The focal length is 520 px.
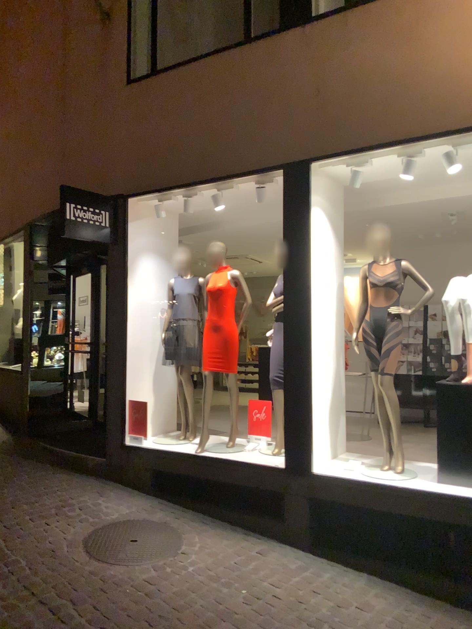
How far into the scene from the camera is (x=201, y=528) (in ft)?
13.2

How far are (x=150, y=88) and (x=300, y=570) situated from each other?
423cm

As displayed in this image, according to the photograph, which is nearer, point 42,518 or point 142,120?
point 42,518

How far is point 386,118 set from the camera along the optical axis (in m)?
3.70

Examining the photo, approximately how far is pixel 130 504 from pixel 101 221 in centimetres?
255

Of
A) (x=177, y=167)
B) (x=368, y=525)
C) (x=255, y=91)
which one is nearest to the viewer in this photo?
(x=368, y=525)

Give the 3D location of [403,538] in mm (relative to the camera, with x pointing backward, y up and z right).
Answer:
(-3518, -1554, 1133)

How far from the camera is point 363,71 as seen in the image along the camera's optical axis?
3.80m

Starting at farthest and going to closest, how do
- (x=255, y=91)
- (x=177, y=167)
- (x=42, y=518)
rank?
(x=177, y=167)
(x=255, y=91)
(x=42, y=518)

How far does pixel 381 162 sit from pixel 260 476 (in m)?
2.60

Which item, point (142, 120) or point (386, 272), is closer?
point (386, 272)

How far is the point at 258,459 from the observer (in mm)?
4203

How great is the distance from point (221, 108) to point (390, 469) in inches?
128

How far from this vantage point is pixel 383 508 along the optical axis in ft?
11.8

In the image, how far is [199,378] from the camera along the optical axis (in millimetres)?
4734

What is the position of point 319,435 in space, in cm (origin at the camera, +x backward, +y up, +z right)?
(-409, -100, 66)

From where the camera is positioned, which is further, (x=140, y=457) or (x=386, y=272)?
(x=140, y=457)

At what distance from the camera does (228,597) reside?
10.3ft

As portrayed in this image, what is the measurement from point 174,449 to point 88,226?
7.30ft

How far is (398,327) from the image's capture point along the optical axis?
3.96 m

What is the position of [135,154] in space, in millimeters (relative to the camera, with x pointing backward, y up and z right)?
(-4949, 1449, -946)

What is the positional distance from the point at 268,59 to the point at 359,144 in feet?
3.75

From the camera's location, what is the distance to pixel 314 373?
13.4 feet
